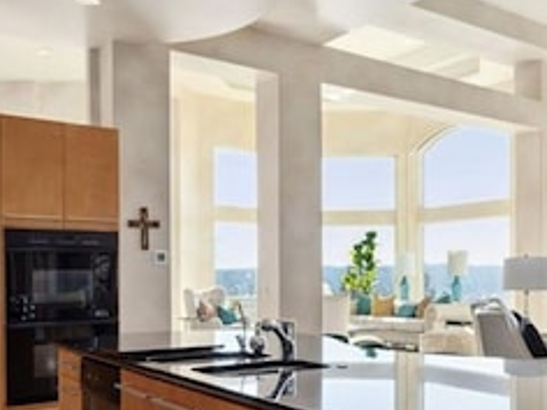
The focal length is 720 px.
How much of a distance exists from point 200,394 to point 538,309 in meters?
7.47

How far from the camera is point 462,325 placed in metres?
9.75

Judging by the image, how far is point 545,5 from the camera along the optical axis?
7.62m

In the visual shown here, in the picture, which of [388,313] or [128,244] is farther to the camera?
[388,313]

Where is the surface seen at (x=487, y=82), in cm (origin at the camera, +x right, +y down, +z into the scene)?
(319, -182, 1052)

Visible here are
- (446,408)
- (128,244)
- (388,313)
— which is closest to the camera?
(446,408)

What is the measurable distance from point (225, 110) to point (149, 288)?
6.42 metres

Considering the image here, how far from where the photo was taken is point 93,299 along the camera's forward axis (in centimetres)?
540

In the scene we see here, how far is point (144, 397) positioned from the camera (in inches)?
106

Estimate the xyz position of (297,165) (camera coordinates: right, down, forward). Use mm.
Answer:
(259, -341, 6726)

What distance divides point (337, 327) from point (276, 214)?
2017 mm

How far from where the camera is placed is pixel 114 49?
5.88 meters

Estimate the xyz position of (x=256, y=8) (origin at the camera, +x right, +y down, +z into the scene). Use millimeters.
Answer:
(-67, -1234, 4875)

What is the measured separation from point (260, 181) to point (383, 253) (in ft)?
17.6

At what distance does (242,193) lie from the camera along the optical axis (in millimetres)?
11965

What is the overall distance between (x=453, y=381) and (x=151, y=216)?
4093mm

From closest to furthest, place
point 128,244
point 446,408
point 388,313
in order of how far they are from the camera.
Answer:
point 446,408 < point 128,244 < point 388,313

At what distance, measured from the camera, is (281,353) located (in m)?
2.87

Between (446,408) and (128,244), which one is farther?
(128,244)

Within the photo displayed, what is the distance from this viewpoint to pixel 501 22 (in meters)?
7.87

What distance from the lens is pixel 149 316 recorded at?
5.91 m

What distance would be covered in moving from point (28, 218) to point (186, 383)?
3.21 m
